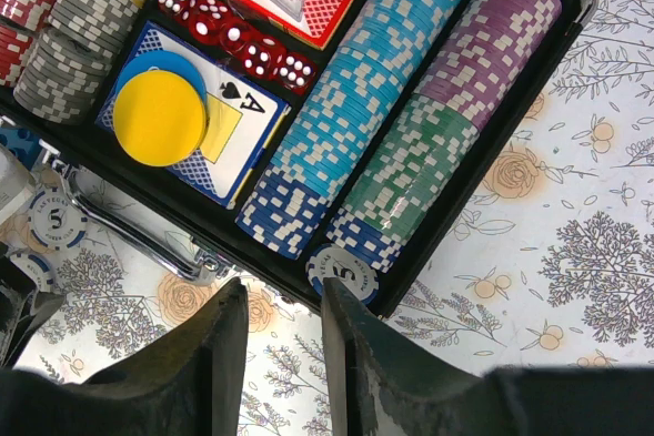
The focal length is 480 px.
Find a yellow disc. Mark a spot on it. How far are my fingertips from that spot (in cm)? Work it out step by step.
Where the fingertips would meet: at (283, 287), depth ≈ 14.9 cm
Yellow disc: at (159, 117), depth ≈ 25.2 cm
Ahead = object depth - fingertip depth = 25.2 - 14.9 = 10.3 cm
Right of the fingertips ≈ -6.6 cm
Down from the fingertips ≈ -7.7 cm
Total distance = sqrt(ahead^2 + right^2 + down^2) = sqrt(10.3^2 + (-6.6)^2 + (-7.7)^2) = 14.5 cm
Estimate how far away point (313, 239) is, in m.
0.265
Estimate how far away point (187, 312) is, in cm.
30.4
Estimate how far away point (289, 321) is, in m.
0.296
